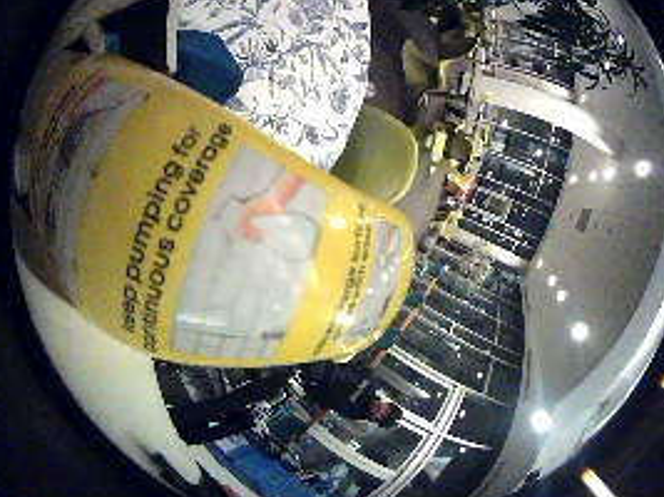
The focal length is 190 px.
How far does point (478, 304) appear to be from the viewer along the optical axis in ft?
14.123

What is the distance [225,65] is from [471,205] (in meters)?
6.302

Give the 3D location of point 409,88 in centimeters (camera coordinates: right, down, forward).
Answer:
(92.4, -189.0, 159.5)

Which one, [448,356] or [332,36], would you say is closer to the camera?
[332,36]

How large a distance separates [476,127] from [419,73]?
2.085 metres

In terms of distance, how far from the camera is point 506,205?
3924 mm

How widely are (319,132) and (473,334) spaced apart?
5.884 m

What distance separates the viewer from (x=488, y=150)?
3.862 meters

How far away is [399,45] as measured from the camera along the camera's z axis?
3.676 feet

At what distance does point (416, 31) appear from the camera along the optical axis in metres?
1.088

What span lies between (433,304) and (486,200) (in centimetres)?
343.8

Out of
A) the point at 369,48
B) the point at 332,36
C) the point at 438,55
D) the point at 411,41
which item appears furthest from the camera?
the point at 411,41

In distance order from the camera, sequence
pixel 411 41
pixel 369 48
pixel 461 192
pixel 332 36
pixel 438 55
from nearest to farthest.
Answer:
1. pixel 332 36
2. pixel 369 48
3. pixel 438 55
4. pixel 411 41
5. pixel 461 192

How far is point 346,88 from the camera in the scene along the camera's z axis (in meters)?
0.360

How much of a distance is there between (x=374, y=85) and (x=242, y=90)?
1695 mm

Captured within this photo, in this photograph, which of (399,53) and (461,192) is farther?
(461,192)

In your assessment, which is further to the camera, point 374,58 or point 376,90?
point 376,90

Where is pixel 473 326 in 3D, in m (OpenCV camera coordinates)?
(3.641, 2.343, 4.166)

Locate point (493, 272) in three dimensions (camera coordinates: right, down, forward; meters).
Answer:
(4.475, 0.958, 4.264)

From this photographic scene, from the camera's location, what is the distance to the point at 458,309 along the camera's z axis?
4511 millimetres

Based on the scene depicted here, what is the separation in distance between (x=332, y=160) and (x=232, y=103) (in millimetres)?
289

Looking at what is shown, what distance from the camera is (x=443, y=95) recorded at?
1.715 metres

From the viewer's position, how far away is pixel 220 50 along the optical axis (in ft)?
0.424
